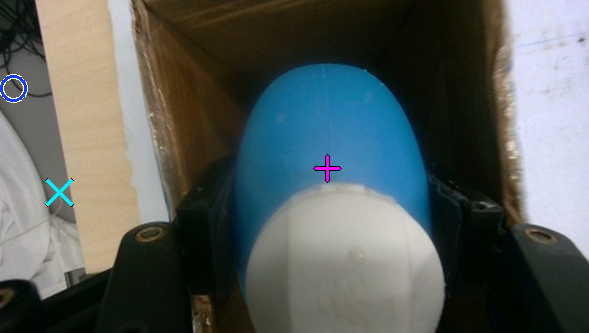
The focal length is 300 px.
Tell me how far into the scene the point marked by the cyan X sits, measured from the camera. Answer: 105 cm
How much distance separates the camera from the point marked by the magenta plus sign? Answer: 7 cm
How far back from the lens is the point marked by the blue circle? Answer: 106 cm
